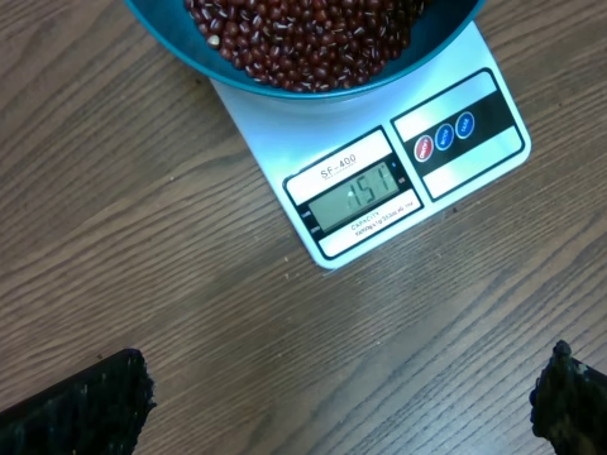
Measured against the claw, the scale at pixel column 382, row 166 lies right.
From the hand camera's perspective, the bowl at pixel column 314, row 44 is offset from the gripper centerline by 6.5 cm up.
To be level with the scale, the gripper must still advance 16.4 cm.
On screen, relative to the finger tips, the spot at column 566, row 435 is lower.
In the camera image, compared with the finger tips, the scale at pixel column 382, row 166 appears higher.
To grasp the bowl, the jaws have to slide left.
